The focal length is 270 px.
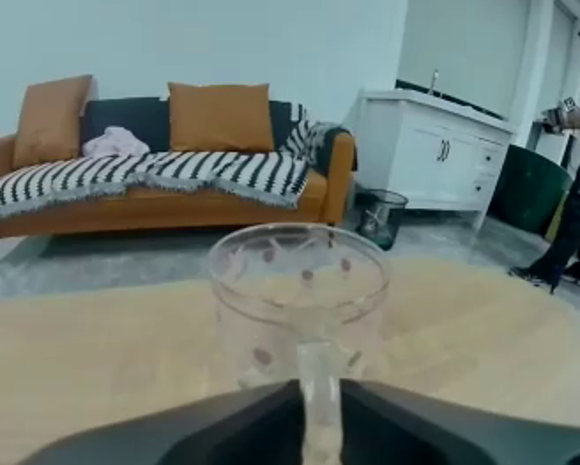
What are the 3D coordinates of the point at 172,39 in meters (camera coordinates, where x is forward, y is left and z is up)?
(1.231, 0.645, 1.029)

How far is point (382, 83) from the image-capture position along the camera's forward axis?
1594mm

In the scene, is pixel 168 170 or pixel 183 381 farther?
pixel 168 170

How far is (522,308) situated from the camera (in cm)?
23.1

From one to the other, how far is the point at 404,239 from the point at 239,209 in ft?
3.162

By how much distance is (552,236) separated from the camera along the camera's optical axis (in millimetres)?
1622

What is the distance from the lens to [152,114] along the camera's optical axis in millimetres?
1296

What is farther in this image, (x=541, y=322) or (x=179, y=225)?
(x=179, y=225)

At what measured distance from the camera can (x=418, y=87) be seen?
180.4 centimetres

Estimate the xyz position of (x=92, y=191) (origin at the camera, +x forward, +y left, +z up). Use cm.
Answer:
(87.3, 71.7, 15.4)

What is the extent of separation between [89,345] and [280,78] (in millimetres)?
1621

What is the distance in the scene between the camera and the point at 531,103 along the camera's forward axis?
1901 millimetres

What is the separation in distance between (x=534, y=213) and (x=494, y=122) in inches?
40.34

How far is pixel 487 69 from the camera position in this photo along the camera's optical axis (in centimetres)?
183.5

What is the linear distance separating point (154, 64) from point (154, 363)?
1618mm

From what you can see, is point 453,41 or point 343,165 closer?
point 343,165

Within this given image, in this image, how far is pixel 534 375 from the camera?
150 millimetres

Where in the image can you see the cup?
(296,294)
